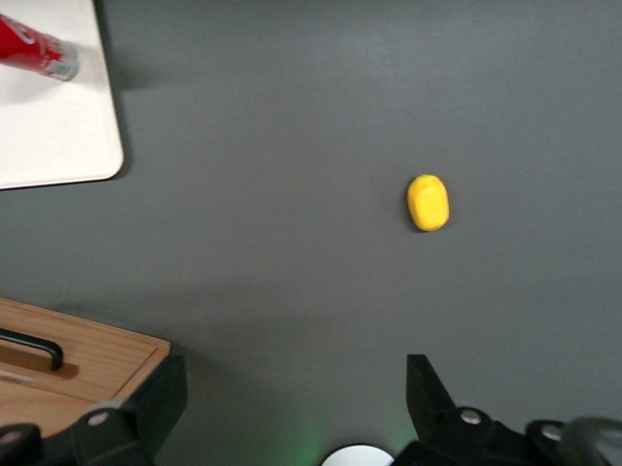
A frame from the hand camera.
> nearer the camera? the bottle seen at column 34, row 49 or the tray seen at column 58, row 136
bottle
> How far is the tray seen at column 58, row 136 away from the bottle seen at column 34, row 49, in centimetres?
12.9
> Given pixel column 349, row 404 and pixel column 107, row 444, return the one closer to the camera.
pixel column 107, row 444
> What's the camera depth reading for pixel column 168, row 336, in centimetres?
59.8
